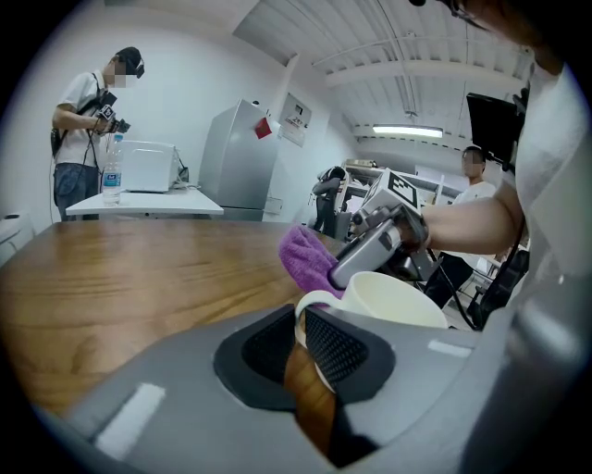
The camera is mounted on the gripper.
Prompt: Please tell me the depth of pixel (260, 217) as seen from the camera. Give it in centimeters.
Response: 146.4

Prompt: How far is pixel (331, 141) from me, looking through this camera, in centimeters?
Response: 255.7

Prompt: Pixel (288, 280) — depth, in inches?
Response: 10.1

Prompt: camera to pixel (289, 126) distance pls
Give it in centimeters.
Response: 169.8

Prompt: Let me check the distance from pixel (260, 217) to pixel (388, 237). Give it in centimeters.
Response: 143.2

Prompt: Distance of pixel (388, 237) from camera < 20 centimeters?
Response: yes

